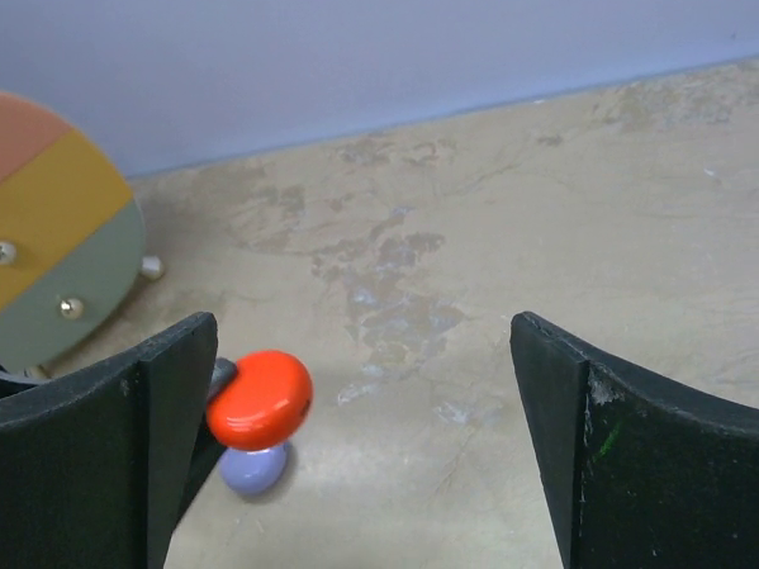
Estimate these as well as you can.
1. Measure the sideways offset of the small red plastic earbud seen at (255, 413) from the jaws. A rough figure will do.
Taken left-right from the claw, the small red plastic earbud seen at (255, 413) is located 5 cm to the left.
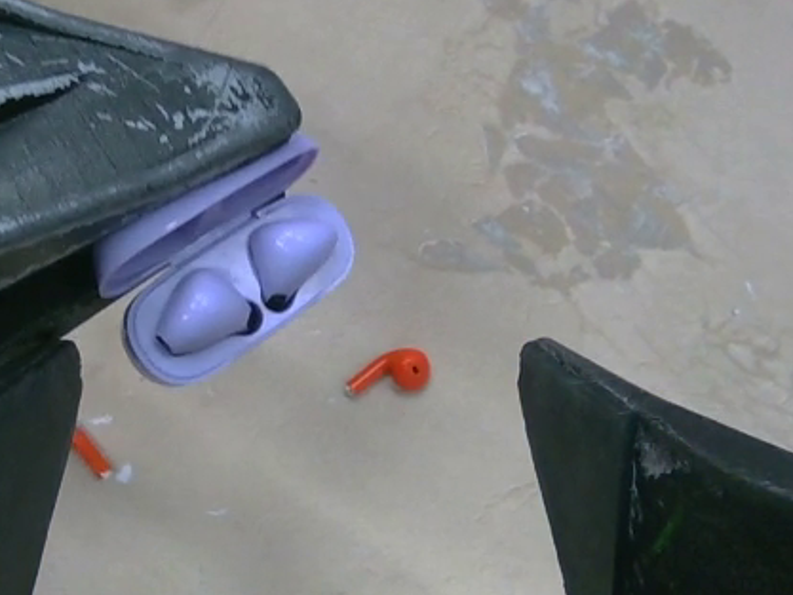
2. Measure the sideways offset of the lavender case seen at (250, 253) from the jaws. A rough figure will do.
Taken left-right from the claw, the lavender case is located 1 cm to the left.
